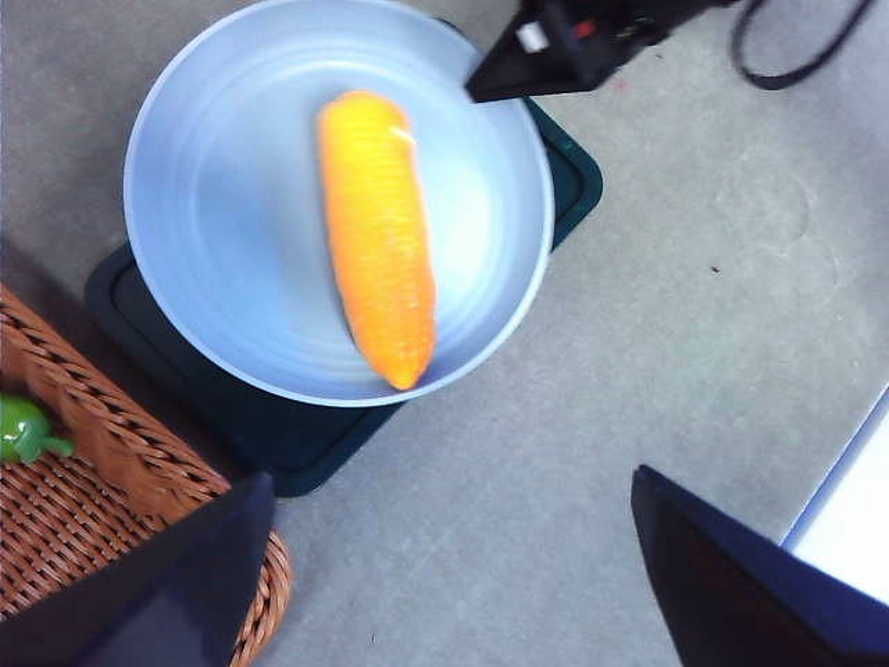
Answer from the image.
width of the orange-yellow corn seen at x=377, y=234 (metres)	0.047
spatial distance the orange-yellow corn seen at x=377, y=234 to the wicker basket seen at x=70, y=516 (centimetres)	19.7
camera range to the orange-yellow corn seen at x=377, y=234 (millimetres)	294
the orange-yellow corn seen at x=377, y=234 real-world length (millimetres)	145
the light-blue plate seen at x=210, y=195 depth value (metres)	0.325
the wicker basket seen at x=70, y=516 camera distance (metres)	0.299
